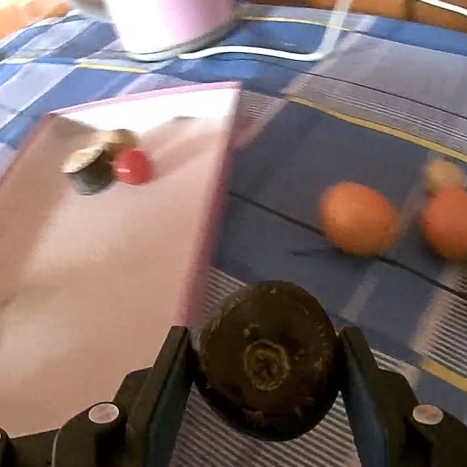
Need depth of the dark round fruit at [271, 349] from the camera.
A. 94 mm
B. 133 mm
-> A
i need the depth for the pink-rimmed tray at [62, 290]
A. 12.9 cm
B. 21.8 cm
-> B
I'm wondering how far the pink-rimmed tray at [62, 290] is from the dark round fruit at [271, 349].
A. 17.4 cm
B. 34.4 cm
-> A
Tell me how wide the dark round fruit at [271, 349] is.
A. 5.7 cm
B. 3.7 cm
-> B
